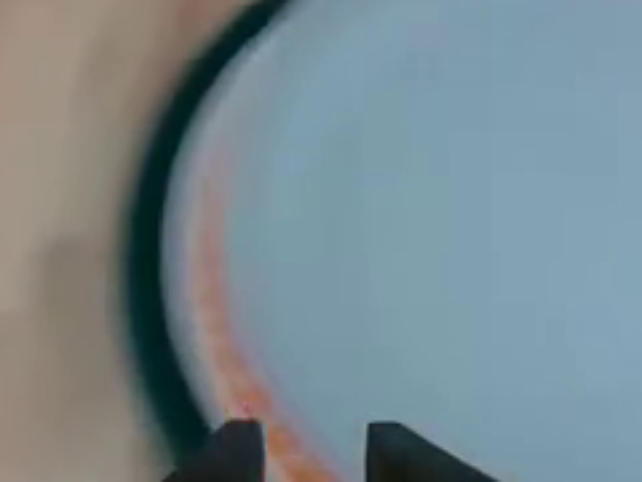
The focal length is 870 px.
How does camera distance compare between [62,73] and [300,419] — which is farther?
[62,73]

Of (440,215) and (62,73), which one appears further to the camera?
(62,73)

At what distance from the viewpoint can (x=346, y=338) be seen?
0.260 m

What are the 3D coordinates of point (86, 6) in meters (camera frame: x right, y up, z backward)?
(-0.093, 0.092, -0.341)

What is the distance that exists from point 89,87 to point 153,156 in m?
0.067

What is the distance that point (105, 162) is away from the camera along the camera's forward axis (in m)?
0.315

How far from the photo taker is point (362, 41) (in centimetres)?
28.0

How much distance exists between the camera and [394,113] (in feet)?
0.926

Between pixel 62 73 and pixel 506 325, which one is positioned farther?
pixel 62 73

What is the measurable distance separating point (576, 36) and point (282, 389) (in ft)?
0.480

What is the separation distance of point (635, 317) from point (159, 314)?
0.472ft

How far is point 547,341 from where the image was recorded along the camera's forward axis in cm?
27.2

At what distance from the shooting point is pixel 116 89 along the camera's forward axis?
32.7cm

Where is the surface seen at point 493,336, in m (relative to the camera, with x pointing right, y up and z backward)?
(0.052, -0.030, -0.272)

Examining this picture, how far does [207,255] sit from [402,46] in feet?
0.300

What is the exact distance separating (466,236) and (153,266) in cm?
9.9

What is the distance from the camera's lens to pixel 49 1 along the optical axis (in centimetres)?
34.1

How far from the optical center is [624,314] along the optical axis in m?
0.272

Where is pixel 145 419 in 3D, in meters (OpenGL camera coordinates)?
(-0.058, -0.059, -0.278)

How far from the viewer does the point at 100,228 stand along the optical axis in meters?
0.304

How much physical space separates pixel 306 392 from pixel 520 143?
10.7cm
